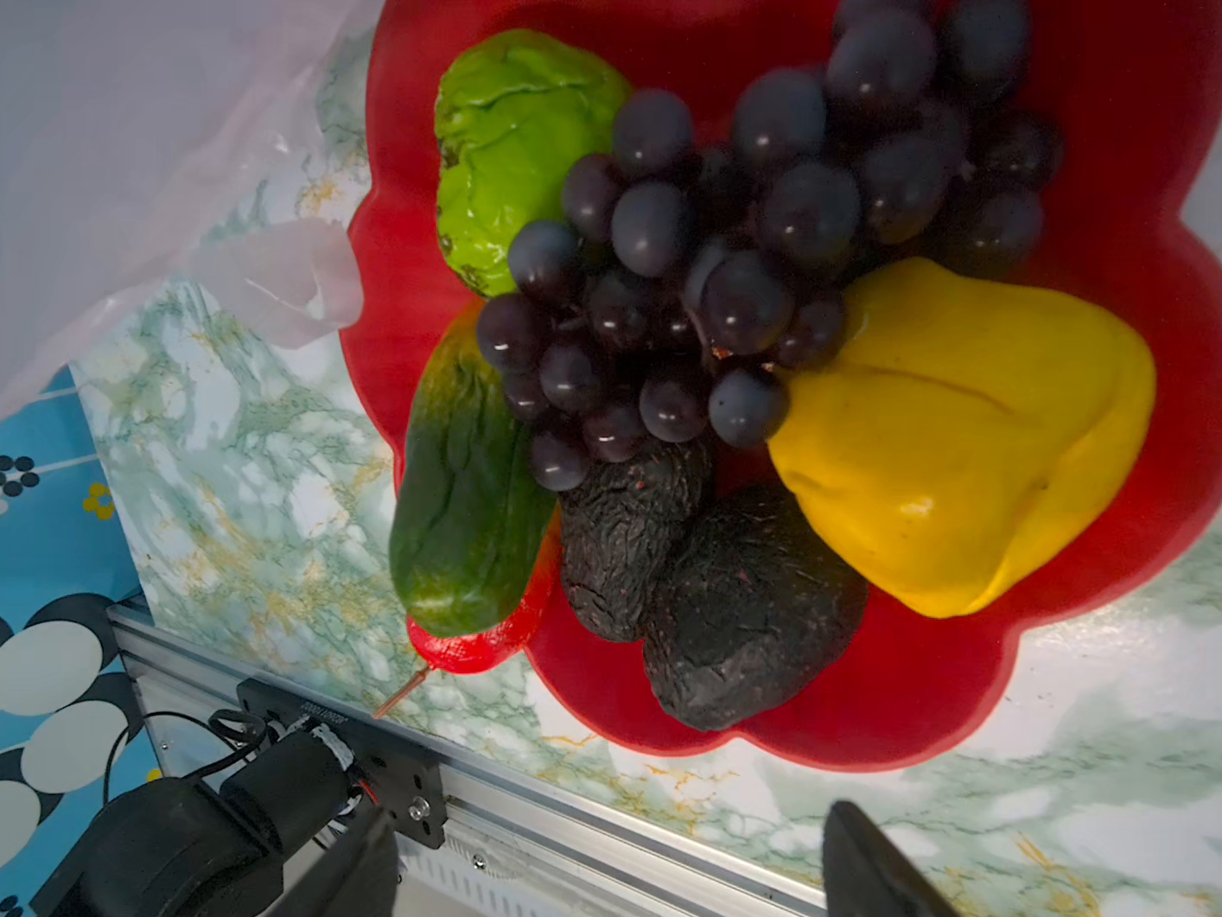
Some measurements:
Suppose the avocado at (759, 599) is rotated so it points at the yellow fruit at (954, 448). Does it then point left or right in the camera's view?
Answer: right
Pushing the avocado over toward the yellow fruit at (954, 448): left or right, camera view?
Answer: right
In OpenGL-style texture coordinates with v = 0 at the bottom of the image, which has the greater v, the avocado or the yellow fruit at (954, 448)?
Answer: the yellow fruit
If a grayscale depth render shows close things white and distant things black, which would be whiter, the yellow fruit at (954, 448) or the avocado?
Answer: the yellow fruit
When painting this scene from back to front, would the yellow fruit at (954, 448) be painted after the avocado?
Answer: yes
